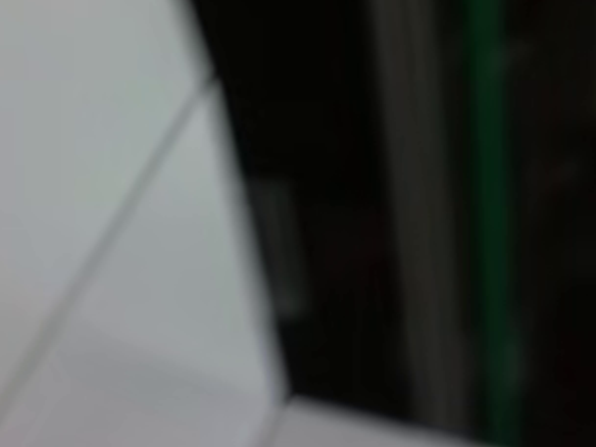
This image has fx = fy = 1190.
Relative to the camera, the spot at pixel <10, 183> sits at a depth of 76 centimetres.
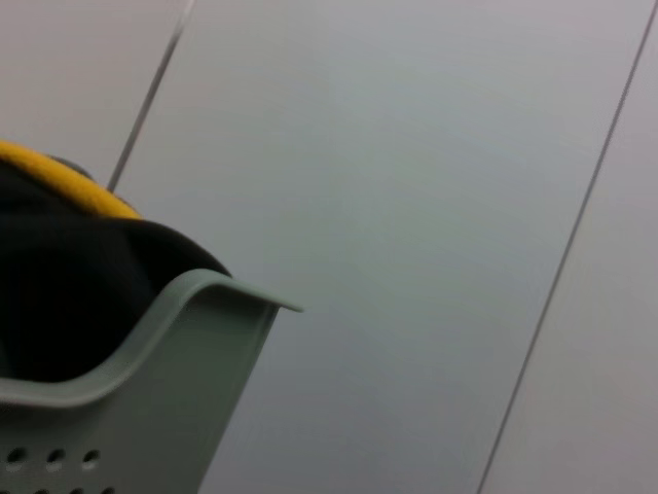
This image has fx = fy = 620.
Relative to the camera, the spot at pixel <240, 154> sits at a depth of 41 centimetres.
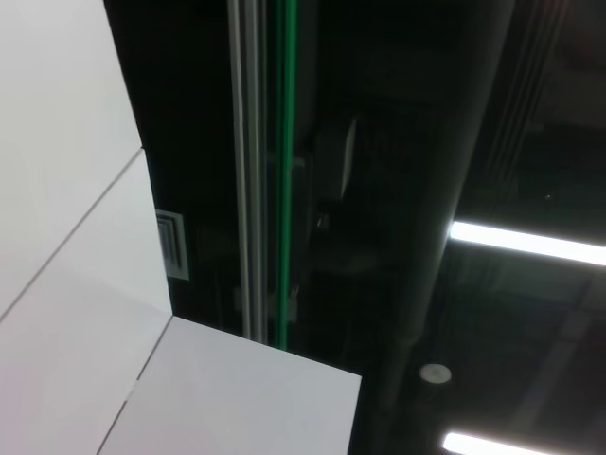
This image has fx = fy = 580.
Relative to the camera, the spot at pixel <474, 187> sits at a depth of 302 centimetres.
